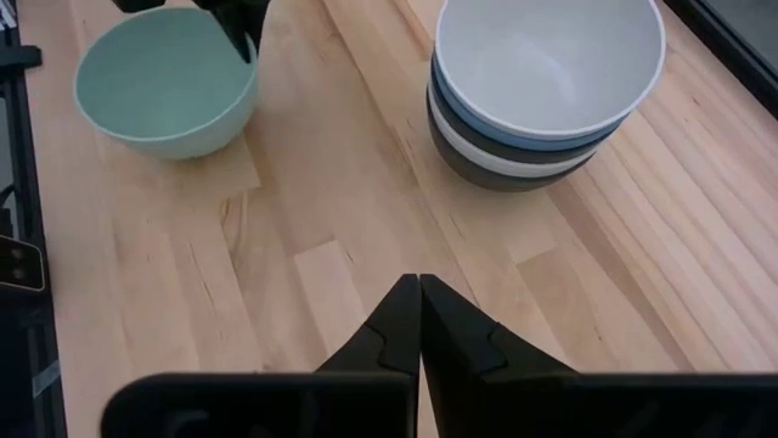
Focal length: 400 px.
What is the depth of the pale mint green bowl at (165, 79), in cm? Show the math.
Actual span ~ 13.5 cm
Opposite edges: (108, 33), (232, 137)
Span in the image = sqrt((232 - 108)**2 + (137 - 33)**2) = 162 px
Depth = focal length * actual span / span in the image = 400 * 13.5 / 162 = 33.3 cm
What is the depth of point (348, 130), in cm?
40.0
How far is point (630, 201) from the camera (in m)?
0.378
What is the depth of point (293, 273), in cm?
34.4
